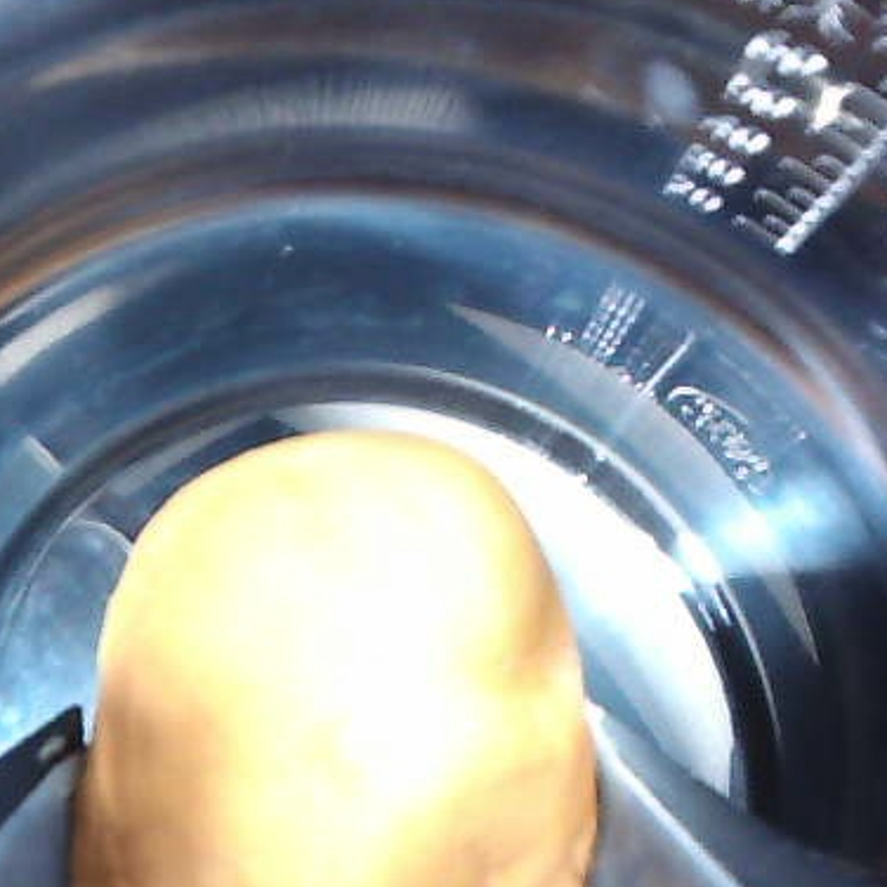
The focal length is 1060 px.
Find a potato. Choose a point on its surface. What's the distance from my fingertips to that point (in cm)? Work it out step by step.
Where the fingertips would meet: at (331, 735), depth ≈ 13.4 cm
Potato: at (333, 746), depth ≈ 9.5 cm
Forward = object depth − fingertip depth = 9.5 − 13.4 = -3.9 cm
Right of the fingertips ≈ 0.0 cm
Down from the fingertips ≈ -0.7 cm
Straight-line distance = √(forward² + right² + down²) = √((-3.9)² + 0.0² + (-0.7)²) = 4.0 cm
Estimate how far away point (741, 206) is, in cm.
11.9
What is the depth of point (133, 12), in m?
0.106
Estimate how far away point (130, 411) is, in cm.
16.6
